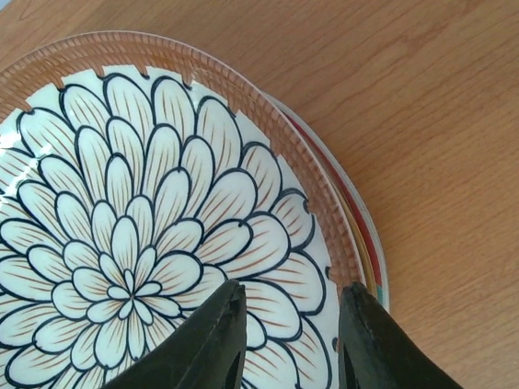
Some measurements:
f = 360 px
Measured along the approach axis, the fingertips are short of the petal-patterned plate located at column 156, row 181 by 2.5 in.
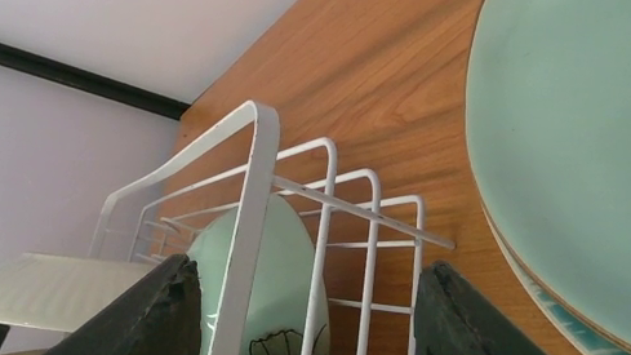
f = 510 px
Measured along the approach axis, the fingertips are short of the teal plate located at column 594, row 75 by 3.9 in.
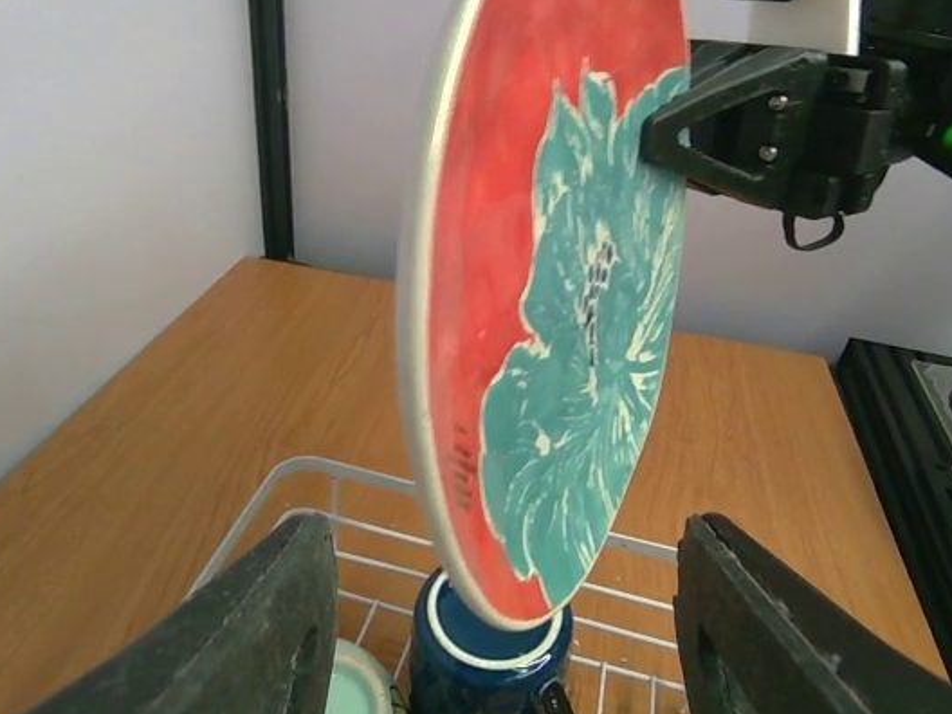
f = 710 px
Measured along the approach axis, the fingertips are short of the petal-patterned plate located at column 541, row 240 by 4.8 in.
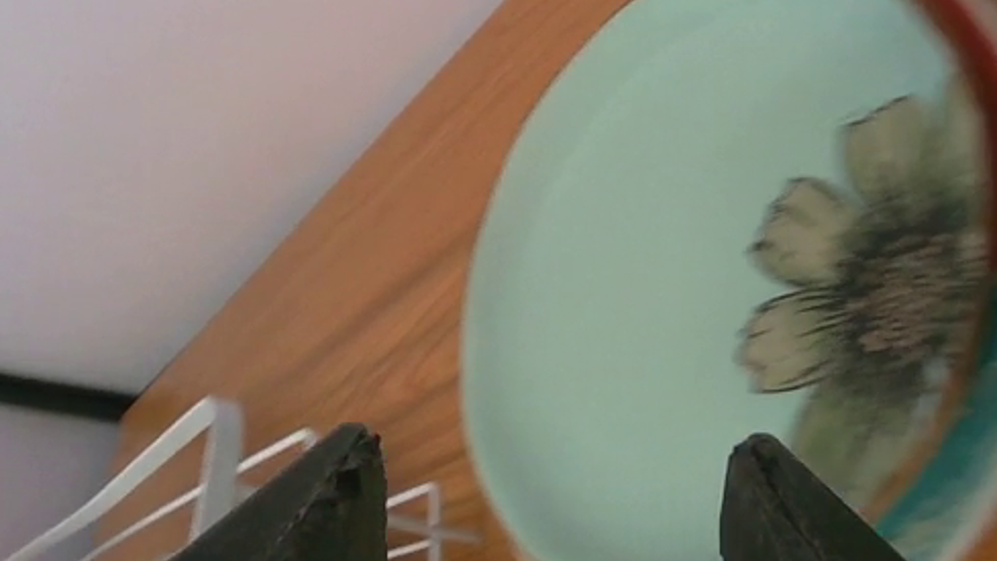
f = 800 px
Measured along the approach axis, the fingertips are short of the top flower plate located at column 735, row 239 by 5.3 in.
